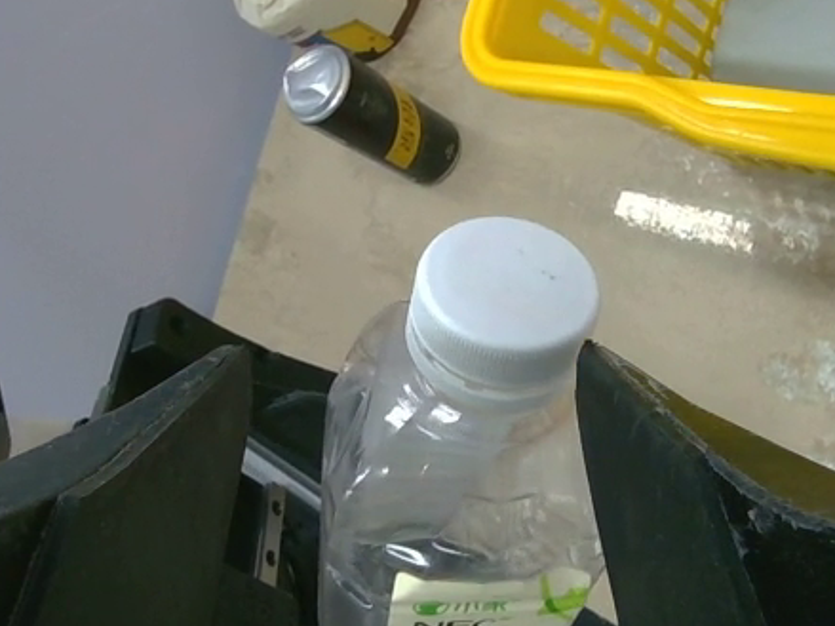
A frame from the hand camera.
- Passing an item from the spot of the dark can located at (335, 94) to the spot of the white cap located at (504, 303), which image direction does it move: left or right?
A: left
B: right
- B
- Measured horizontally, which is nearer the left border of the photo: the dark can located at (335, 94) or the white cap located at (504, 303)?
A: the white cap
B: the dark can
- B
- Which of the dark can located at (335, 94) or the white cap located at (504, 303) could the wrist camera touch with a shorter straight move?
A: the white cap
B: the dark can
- A
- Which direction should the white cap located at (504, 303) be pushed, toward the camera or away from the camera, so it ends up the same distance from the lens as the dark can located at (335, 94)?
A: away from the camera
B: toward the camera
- A
